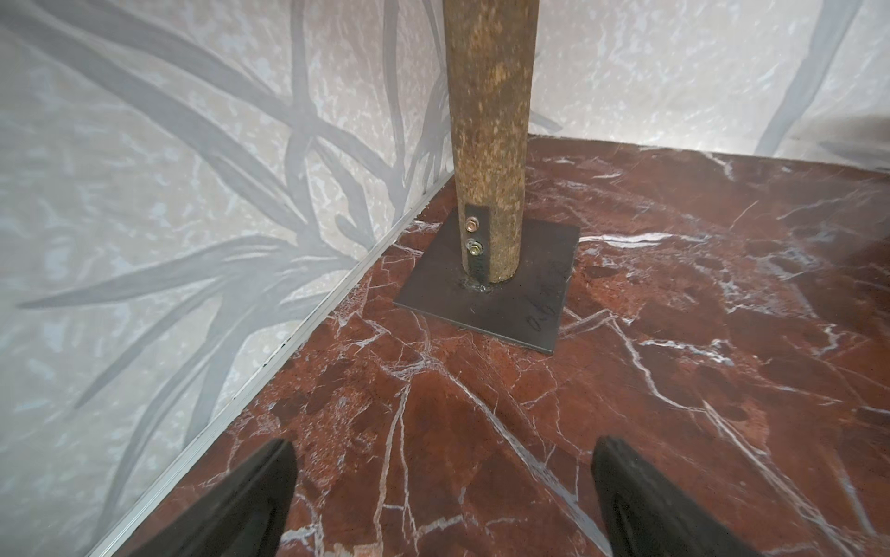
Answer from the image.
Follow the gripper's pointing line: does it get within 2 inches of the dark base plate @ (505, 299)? No.
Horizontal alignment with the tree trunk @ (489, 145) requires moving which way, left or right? Looks like right.
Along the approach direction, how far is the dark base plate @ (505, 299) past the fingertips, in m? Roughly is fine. It's 0.17 metres.
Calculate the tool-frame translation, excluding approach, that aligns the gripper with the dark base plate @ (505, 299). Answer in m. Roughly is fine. Shift 0.05 metres to the right and 0.05 metres down.
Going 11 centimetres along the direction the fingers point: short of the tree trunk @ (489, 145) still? Yes.
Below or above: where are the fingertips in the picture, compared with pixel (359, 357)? The fingertips appear below pixel (359, 357) in the picture.
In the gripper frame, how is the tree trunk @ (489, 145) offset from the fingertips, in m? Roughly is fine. Measured from the fingertips in the gripper's frame, the tree trunk @ (489, 145) lies 0.03 metres to the right, 0.07 metres up and 0.15 metres forward.
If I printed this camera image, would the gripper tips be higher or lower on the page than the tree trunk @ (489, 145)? In the camera image, the gripper tips appear lower than the tree trunk @ (489, 145).
